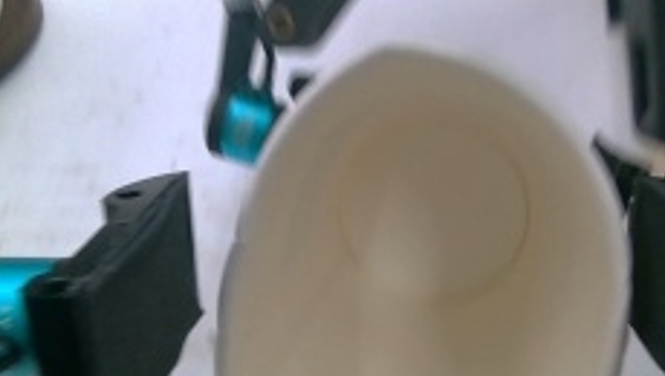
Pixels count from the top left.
camera range to the point at (440, 21) (centimeters): 31.1
distance camera to the point at (307, 218) (centimeters): 11.7
the point at (114, 128) camera depth (centimeters): 28.9
